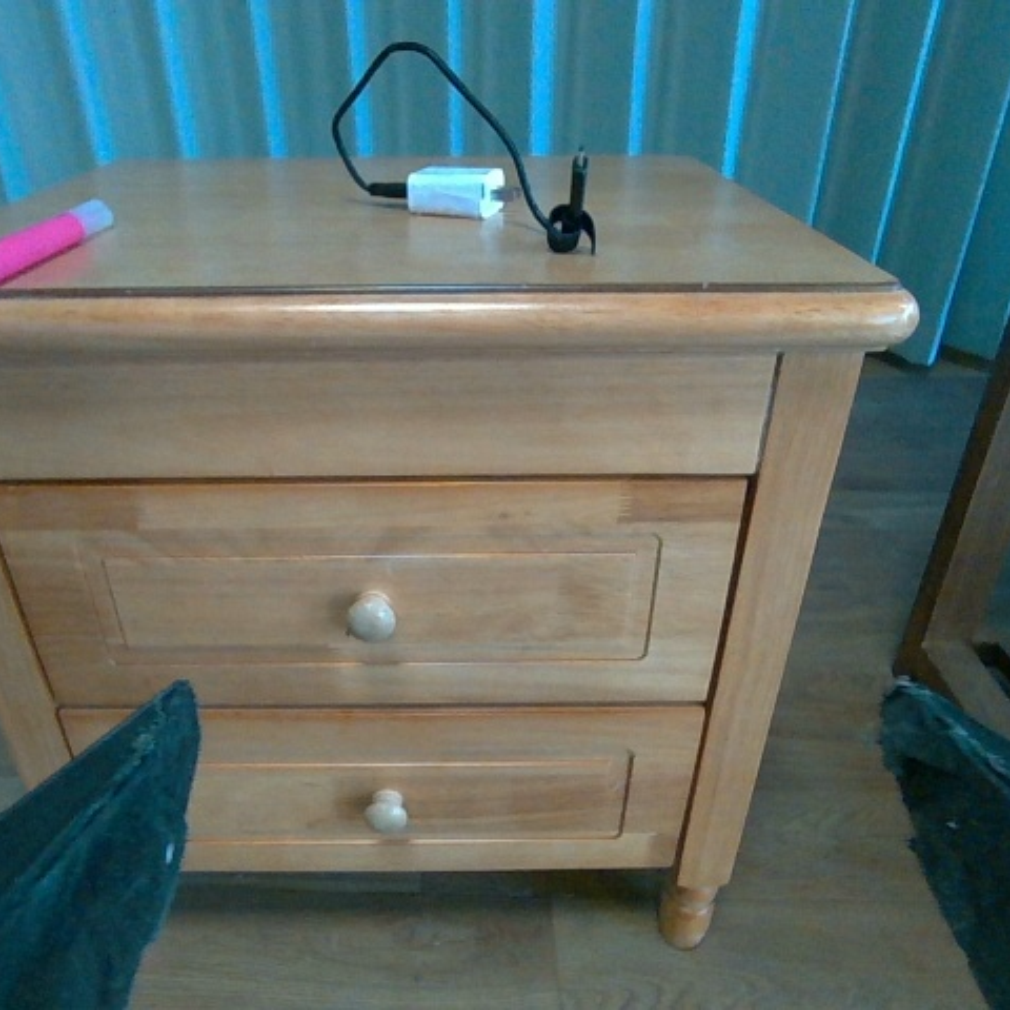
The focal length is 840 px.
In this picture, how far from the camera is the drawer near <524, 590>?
17.0 inches.
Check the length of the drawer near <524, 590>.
14.5 inches.
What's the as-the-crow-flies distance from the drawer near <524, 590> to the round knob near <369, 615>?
3.2 inches.
